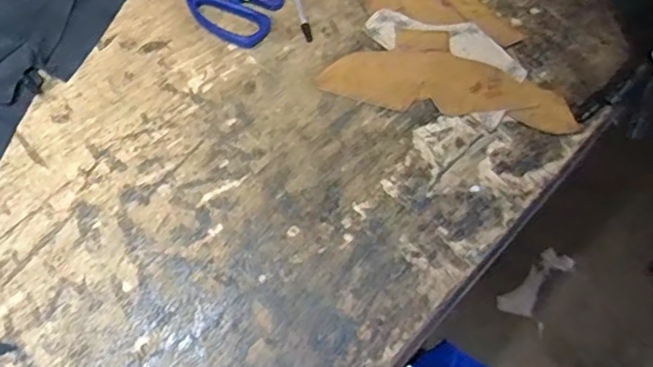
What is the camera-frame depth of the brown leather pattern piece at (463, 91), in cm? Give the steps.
Edges: (318, 74), (573, 114)
Physical size across the view ≈ 22.0 cm
Size in the image = √((573 - 318)² + (114 - 74)²) = 258 px
Focal length ≈ 570 px
Depth = focal length · physical size / size in the image = 570 · 22.0 / 258 = 48.6 cm
